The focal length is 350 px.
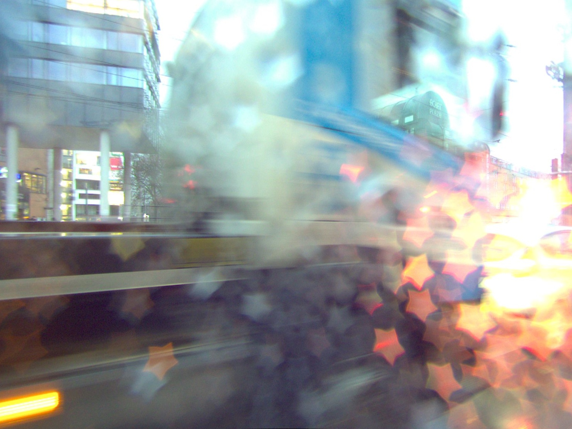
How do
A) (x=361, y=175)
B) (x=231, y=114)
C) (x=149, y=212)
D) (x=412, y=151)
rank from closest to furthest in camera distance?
(x=361, y=175) < (x=231, y=114) < (x=412, y=151) < (x=149, y=212)

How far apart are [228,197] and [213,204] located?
11 centimetres

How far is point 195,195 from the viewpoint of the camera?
2.10 m

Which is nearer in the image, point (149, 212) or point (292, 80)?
point (292, 80)

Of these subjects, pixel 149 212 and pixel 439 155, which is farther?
pixel 149 212

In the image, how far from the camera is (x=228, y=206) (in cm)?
170

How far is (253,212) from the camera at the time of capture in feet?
4.62

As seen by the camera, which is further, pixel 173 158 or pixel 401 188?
pixel 173 158

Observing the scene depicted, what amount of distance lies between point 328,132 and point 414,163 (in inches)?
22.4

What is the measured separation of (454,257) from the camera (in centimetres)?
213

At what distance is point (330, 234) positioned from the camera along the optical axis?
162 cm

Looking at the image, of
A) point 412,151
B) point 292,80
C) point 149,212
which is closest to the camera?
point 292,80

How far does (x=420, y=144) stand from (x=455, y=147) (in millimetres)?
318

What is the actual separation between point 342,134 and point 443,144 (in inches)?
29.3

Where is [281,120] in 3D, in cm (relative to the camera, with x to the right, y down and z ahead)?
(-2, -37, 144)

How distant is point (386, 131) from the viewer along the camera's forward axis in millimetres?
1787

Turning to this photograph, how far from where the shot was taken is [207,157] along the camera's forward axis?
1791 mm

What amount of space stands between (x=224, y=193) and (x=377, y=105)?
877mm

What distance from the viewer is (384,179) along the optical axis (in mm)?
1786

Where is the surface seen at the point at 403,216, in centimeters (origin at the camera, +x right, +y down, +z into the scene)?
(63, 1, 190)

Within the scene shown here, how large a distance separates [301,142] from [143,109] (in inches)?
90.7

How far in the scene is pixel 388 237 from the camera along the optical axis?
1.82m

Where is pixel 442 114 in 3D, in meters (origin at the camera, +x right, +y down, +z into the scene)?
(0.85, -0.52, 1.91)
